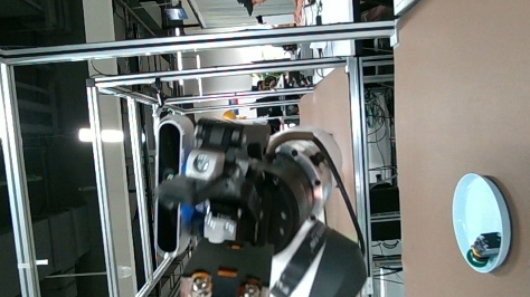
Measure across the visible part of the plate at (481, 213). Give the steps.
Physical size ≈ 17.8 cm
Edges: (481, 175), (481, 272)
Size in the image = 272 − 175 = 97 px
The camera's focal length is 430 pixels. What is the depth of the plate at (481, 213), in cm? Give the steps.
Distance from the camera = focal length × physical size ÷ size in the image = 430 × 17.8 ÷ 97 = 78.9 cm
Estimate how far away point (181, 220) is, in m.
0.297
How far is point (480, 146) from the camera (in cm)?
80.4
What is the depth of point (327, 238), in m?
0.355
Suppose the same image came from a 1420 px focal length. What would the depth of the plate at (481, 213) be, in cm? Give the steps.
Distance from the camera = focal length × physical size ÷ size in the image = 1420 × 17.8 ÷ 97 = 260.6 cm
